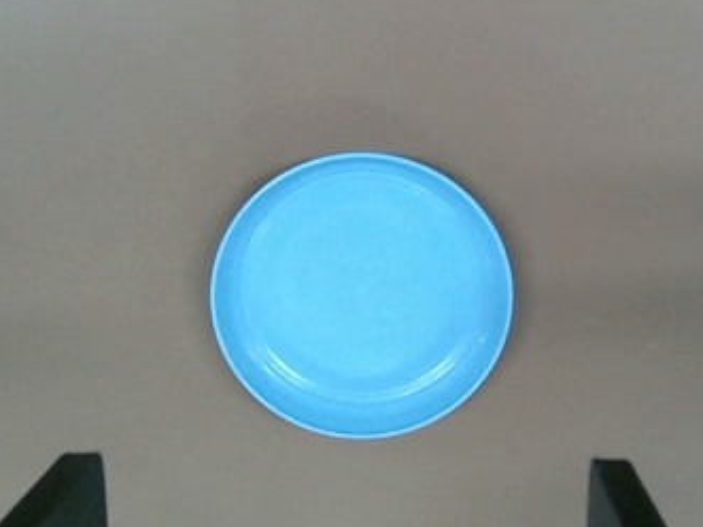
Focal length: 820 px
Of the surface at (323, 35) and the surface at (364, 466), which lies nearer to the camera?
the surface at (323, 35)
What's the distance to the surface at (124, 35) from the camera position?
518 millimeters
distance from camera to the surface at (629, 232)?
544 millimeters
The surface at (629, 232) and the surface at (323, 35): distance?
242 millimeters
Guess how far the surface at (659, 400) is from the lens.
580 millimeters
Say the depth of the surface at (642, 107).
518 millimeters
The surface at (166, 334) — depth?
577 millimeters
